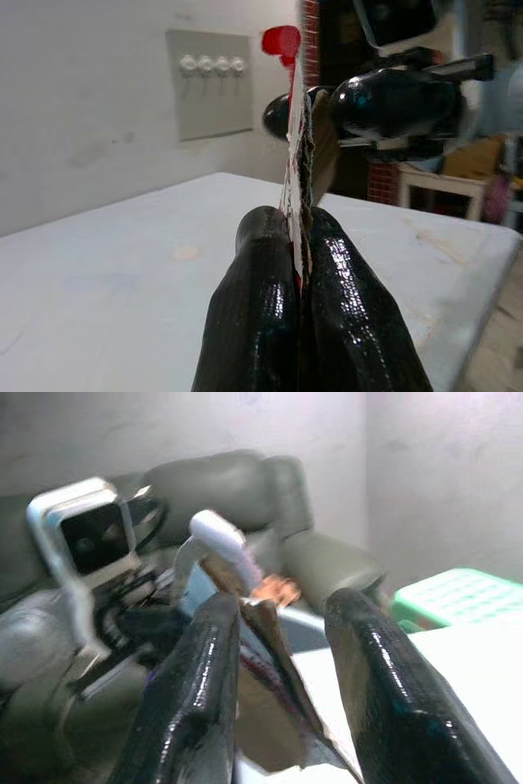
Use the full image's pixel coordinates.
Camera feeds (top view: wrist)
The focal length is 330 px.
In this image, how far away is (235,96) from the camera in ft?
3.42

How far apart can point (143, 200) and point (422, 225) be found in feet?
2.18

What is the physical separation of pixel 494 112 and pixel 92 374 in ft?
1.33

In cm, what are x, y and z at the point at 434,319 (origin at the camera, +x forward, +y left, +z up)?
(34.3, -17.6, -12.8)

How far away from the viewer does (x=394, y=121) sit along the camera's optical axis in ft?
0.52

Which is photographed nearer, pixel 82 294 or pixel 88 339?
pixel 88 339

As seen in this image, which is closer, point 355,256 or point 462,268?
point 355,256

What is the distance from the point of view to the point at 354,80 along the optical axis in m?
0.15

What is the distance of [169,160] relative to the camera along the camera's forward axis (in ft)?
3.04

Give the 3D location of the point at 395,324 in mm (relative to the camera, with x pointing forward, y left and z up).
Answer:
(59, -23, -23)

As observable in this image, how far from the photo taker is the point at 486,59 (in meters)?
0.16

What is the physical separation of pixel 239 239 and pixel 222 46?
1006 millimetres

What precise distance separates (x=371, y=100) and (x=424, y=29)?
0.07 metres

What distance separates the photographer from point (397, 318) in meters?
0.06

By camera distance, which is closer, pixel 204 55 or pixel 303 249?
pixel 303 249

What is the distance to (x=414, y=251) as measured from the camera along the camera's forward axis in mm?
479

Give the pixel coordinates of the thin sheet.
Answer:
(296, 123)

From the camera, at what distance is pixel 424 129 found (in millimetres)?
178
